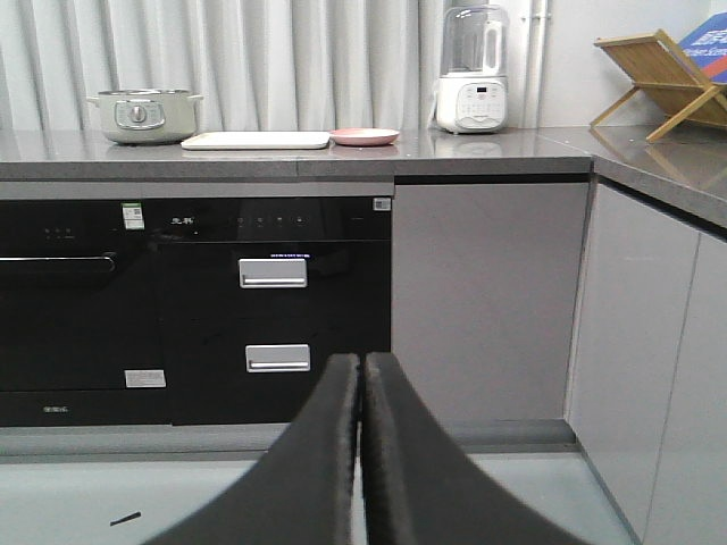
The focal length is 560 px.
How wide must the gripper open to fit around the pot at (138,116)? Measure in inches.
Approx. 5.2 in.
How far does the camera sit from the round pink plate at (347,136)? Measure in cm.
Approx. 149.7 cm.
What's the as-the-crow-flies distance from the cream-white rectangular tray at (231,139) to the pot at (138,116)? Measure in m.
Approx. 0.243 m.
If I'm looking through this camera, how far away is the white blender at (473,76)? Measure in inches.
Approx. 65.6 in.
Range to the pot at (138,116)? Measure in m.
Approx. 1.457 m.
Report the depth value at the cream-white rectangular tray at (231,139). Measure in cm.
Approx. 157.3 cm.
